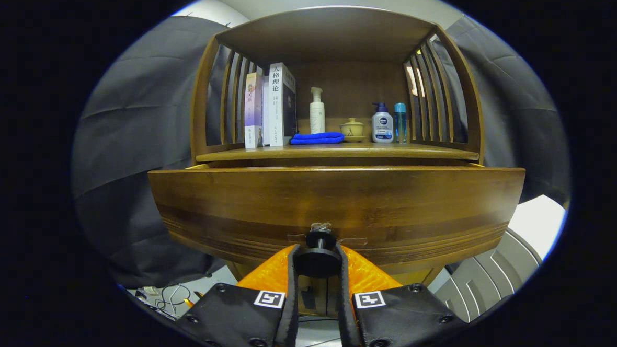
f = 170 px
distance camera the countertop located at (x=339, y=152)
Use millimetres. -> 239
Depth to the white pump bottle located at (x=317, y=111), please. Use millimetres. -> 460
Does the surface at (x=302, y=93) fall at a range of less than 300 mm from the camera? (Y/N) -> N.
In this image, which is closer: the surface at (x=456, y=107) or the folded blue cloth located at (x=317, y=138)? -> surface at (x=456, y=107)
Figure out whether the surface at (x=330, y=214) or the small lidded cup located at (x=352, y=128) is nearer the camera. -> surface at (x=330, y=214)
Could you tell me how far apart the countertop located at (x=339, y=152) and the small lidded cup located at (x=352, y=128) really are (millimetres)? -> 261
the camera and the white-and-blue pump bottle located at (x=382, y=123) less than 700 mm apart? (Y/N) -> Y.
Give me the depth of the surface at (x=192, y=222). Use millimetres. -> 184
